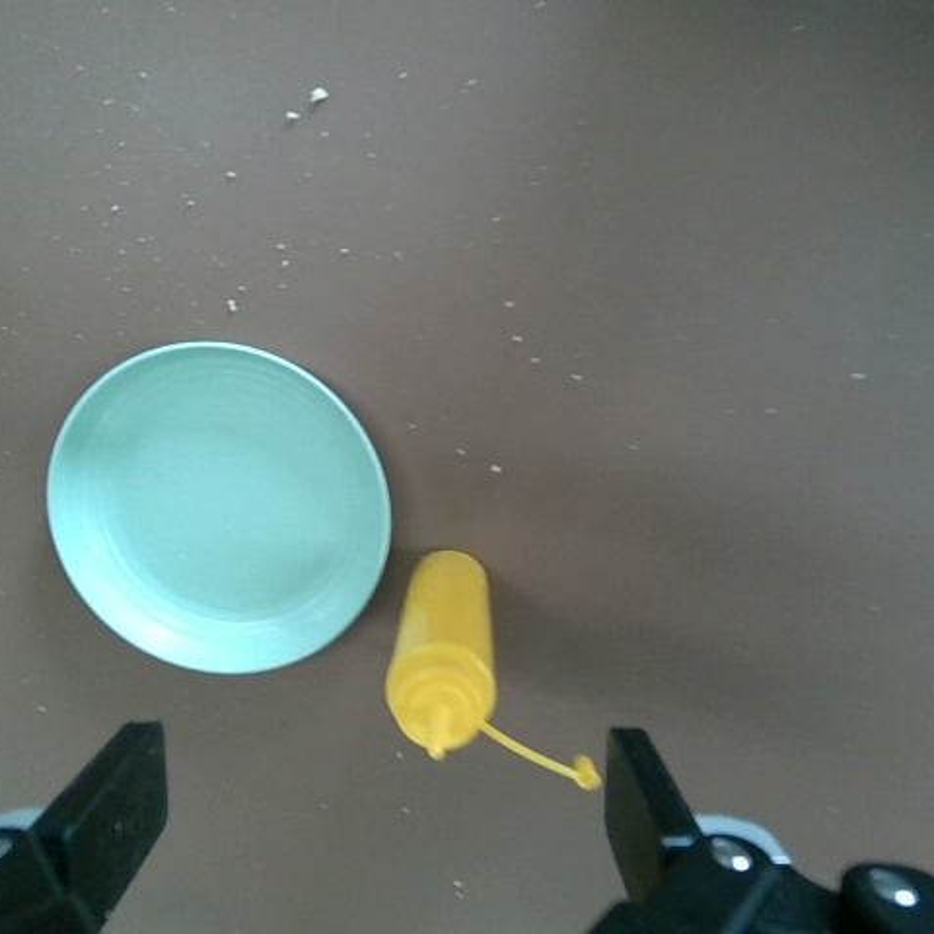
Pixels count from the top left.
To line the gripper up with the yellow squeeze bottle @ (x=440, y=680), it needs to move 0.4 inches right.
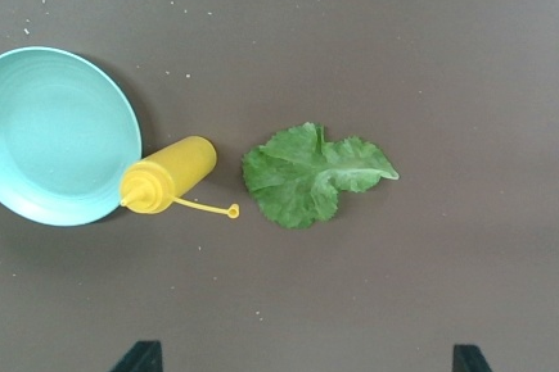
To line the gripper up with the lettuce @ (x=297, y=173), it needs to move 1.5 inches left.
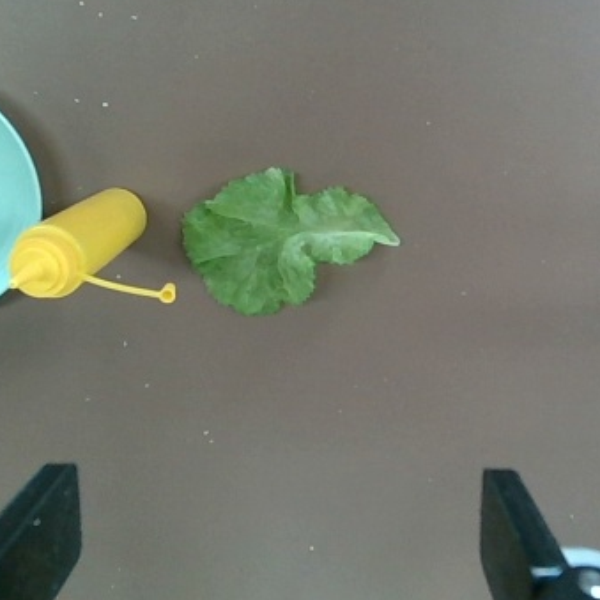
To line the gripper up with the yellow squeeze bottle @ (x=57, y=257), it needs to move 6.0 inches left.
